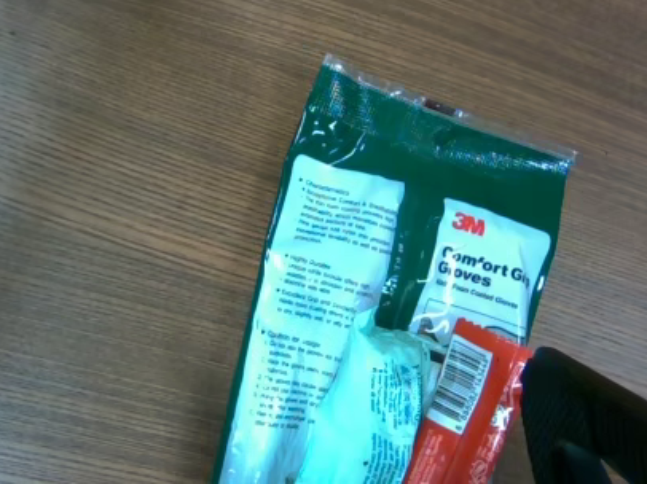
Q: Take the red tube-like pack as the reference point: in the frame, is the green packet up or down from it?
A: up
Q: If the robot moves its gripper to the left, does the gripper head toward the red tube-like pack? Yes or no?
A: no
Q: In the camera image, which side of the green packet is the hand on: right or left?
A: left
